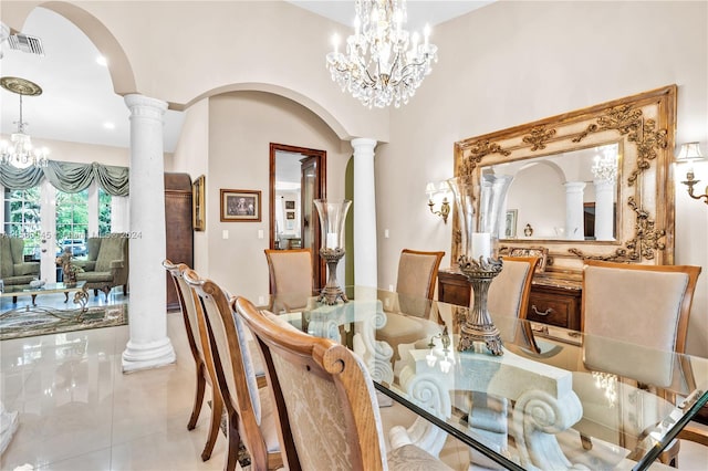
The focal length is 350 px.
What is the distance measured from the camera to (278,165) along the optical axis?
8.02 m

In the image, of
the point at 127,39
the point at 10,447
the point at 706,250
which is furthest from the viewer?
the point at 127,39

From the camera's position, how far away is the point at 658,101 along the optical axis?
235 centimetres

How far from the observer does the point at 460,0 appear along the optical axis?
3.40m

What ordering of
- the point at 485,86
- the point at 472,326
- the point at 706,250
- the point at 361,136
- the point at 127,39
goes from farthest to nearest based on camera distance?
the point at 361,136
the point at 485,86
the point at 127,39
the point at 706,250
the point at 472,326

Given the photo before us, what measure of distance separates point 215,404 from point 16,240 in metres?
6.35

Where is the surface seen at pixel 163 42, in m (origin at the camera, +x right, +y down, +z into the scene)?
(-1.58, -1.59, 2.91)

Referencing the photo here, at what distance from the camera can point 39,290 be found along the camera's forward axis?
14.7 feet

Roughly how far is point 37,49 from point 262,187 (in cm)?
247

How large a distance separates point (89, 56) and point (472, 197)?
4533mm

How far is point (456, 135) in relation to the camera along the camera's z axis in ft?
12.1

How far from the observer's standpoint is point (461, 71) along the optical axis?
11.9 feet

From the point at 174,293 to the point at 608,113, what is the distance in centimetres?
523

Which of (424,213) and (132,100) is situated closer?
(132,100)

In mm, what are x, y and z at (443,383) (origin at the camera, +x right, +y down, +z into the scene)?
(298, 495, 1179)

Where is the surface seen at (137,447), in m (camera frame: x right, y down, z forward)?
(-1.13, 1.11, 1.84)

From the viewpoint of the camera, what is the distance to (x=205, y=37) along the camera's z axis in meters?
3.12

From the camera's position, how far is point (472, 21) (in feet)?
11.6

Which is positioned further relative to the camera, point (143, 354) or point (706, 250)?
point (143, 354)

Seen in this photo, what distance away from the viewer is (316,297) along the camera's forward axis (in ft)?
8.43

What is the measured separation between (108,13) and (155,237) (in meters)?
1.71

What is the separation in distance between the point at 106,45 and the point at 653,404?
3836mm

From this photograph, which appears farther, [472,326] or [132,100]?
[132,100]
